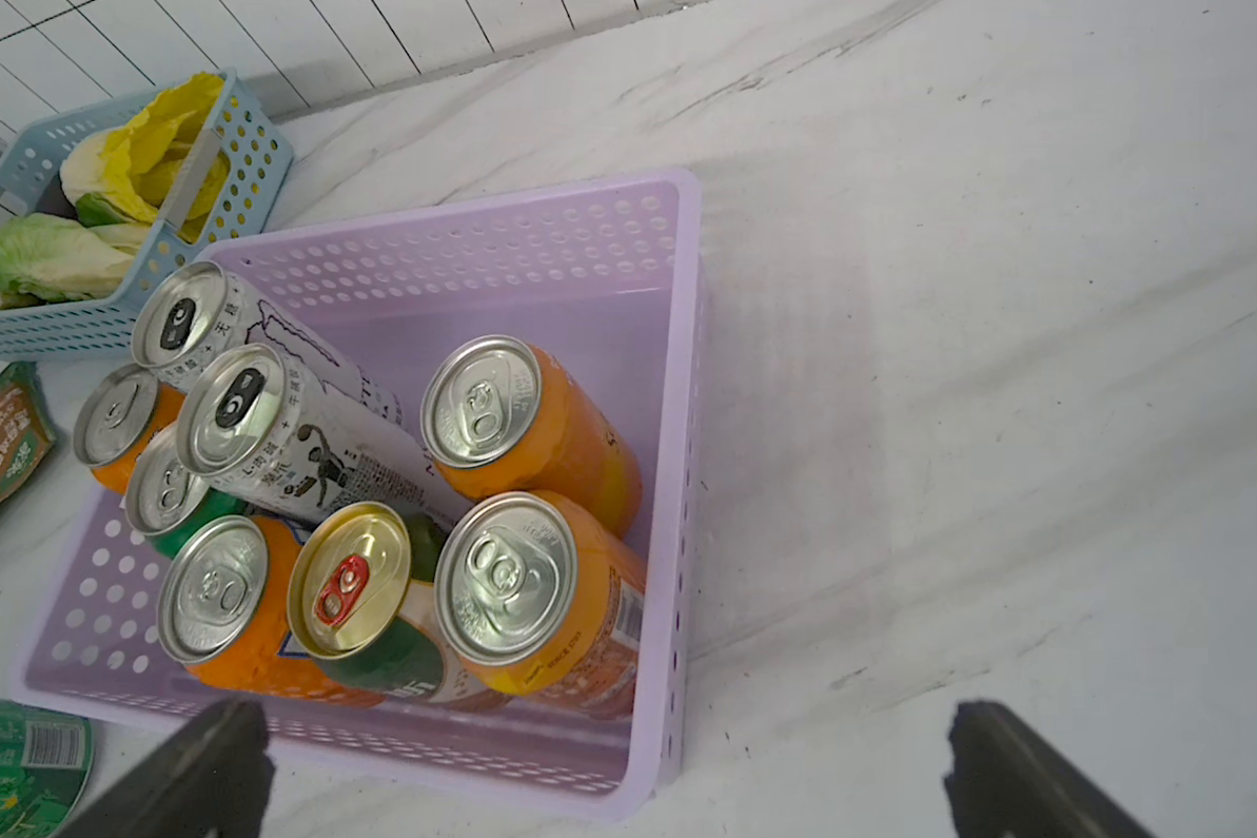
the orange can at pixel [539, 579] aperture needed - 75 millimetres.
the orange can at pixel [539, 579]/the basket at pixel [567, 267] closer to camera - The orange can.
